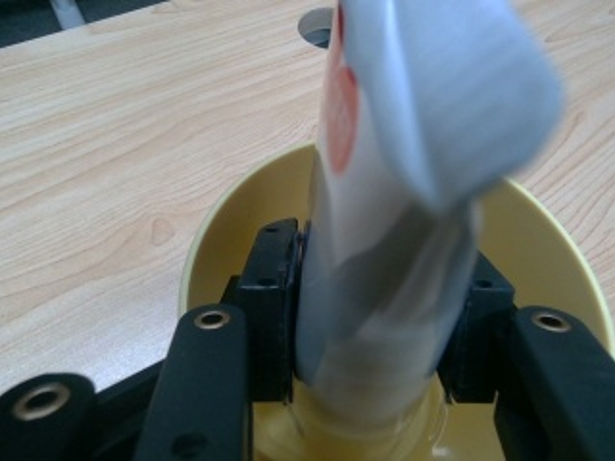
Please report the distance between the lens and the yellow mug near (550, 252).
(1) 41 mm
(2) 150 mm
(3) 79 mm
(4) 286 mm
3
Please report the distance between the lens and the point at (589, 325).
(1) 71 mm
(2) 36 mm
(3) 18 mm
(4) 9 mm
1
The point at (175, 58) from the yellow mug near (550, 252), distance?
(1) 491 mm
(2) 136 mm
(3) 258 mm
(4) 933 mm
3
